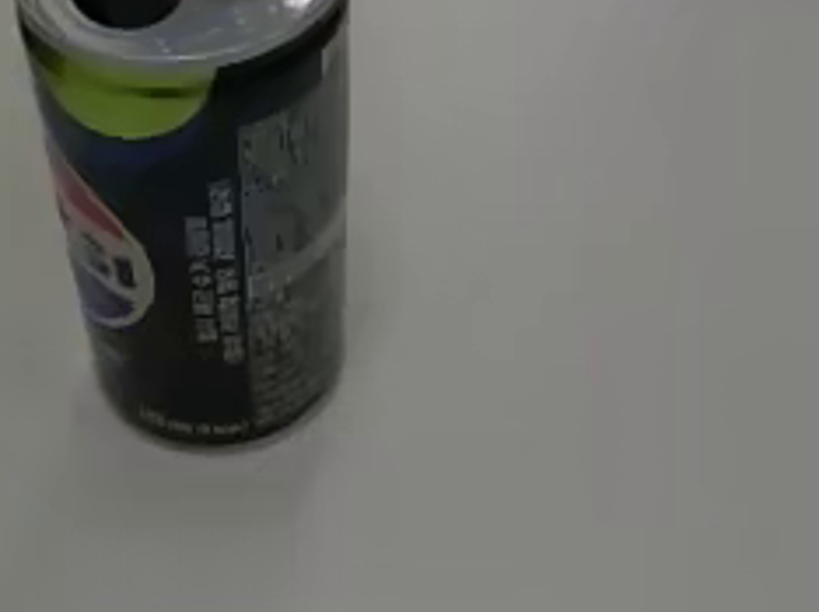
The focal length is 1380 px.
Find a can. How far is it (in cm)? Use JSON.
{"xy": [190, 61], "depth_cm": 19.9}
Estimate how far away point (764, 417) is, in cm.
27.7
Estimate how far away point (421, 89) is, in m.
0.340
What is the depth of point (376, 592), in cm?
25.8
